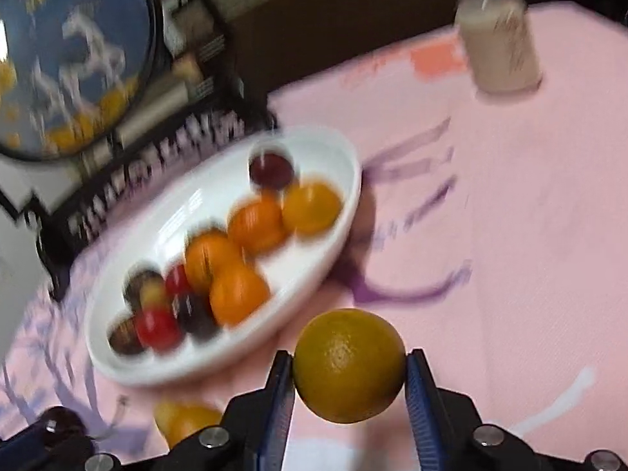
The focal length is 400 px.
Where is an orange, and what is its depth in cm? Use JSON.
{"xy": [349, 366], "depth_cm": 10.9}
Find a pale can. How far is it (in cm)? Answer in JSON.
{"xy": [499, 38], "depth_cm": 27.2}
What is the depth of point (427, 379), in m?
0.104
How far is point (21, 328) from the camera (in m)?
0.433
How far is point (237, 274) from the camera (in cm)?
22.2
